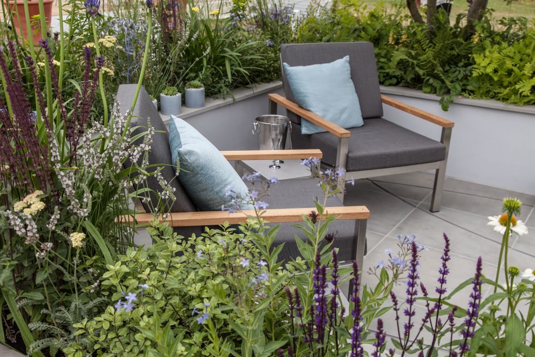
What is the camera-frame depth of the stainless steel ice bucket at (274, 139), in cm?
347.1
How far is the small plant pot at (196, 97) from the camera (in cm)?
356.2
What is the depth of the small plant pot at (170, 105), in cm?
341.6
